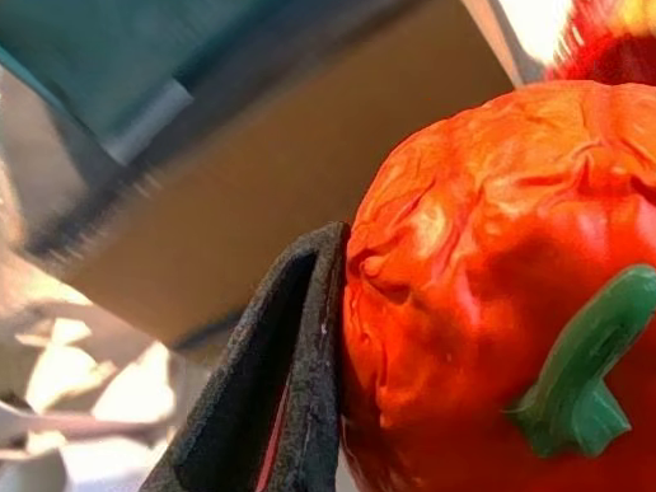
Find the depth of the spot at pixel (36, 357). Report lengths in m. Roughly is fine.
Looks like 0.68 m.
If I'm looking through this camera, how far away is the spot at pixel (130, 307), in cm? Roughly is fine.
52 cm or so.
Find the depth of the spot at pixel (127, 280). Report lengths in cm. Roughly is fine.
Depth: 50 cm.
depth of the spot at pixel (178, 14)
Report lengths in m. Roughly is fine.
About 0.42 m from the camera.
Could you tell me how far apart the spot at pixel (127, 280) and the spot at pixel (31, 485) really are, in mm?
It comes to 146 mm.
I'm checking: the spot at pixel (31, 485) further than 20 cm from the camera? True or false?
True.
